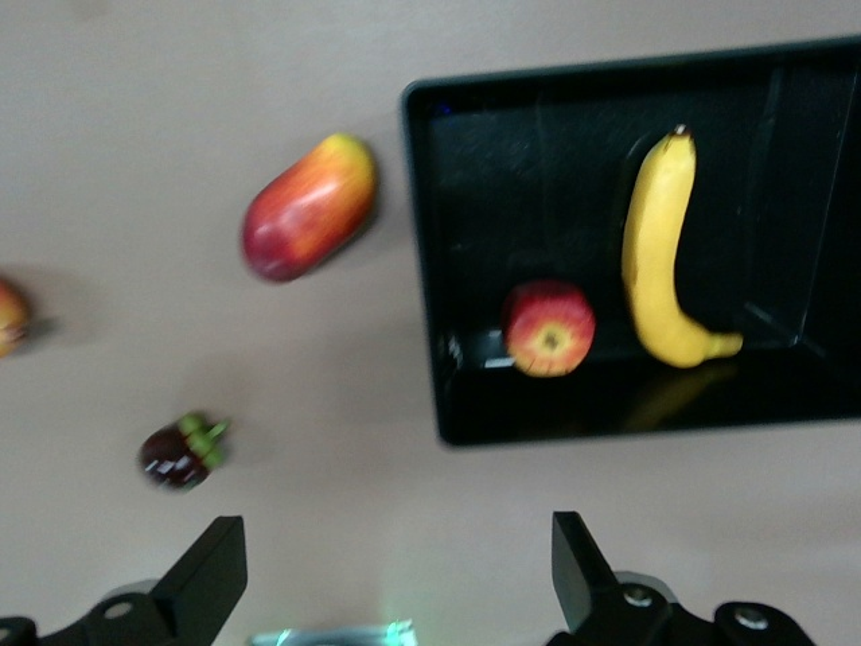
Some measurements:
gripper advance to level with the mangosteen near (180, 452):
28 centimeters.
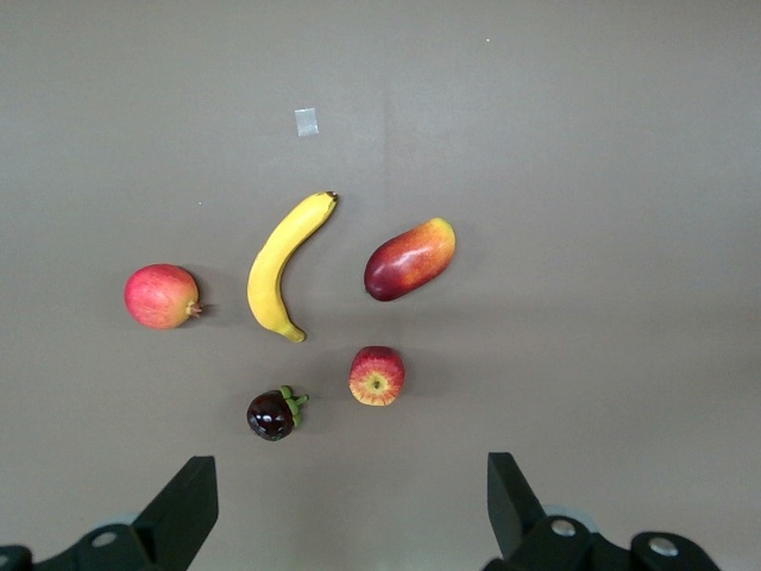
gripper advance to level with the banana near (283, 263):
39 centimeters.
